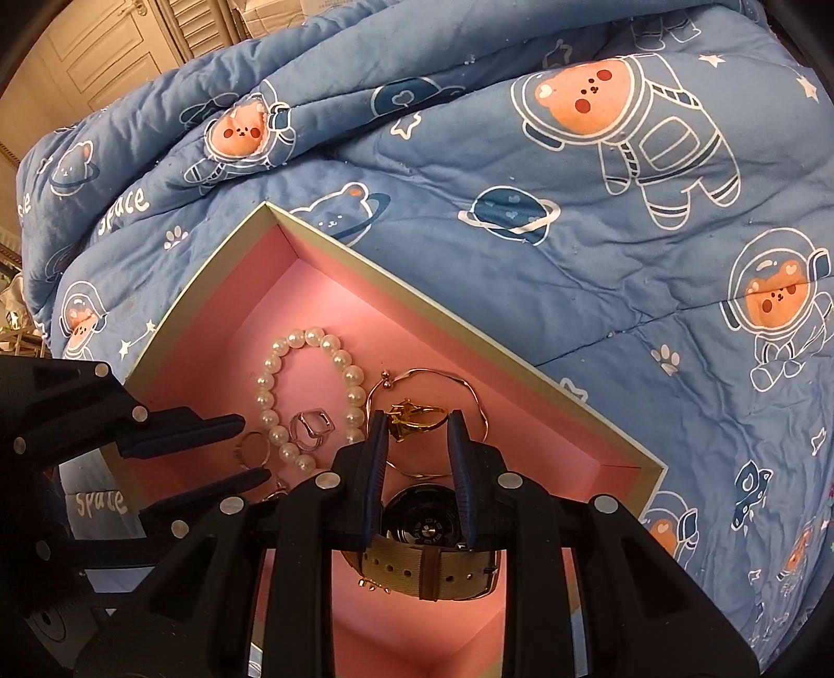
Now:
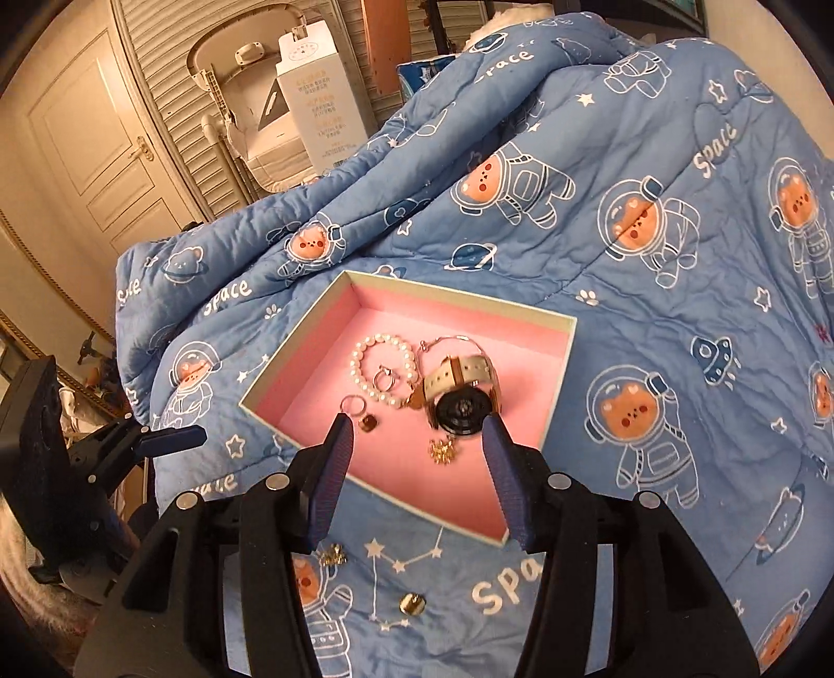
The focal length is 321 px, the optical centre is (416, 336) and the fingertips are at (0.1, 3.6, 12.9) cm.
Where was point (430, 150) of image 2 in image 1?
[492, 6]
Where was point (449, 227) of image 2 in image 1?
[489, 147]
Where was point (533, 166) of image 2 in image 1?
[698, 121]
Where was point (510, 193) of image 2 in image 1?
[633, 142]
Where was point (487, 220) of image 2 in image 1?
[567, 163]
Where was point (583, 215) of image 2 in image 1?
[723, 237]
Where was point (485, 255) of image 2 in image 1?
[536, 218]
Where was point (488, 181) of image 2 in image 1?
[598, 99]
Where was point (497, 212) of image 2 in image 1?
[591, 159]
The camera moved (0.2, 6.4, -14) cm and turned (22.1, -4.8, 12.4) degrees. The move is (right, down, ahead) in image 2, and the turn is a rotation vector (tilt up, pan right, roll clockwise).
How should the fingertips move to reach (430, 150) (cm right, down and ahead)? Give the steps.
Match in image 1: (492, 6)
Lens distortion: too large to triangulate
Estimated depth ≈ 27.7 cm
Right of the camera ≈ 1.4 cm
Down from the camera ≈ -18.2 cm
Offset = (right, down, depth) − fingertips = (1.4, -18.2, 27.7) − (0.1, 3.6, 12.9) = (1.3, -21.8, 14.8) cm
Between the fingers? no
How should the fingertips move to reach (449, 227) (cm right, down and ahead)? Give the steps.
Match in image 1: (489, 147)
Lens distortion: too large to triangulate
Estimated depth ≈ 30.3 cm
Right of the camera ≈ 3.3 cm
Down from the camera ≈ -10.8 cm
Offset = (right, down, depth) − fingertips = (3.3, -10.8, 30.3) − (0.1, 3.6, 12.9) = (3.2, -14.4, 17.4) cm
Between the fingers? no
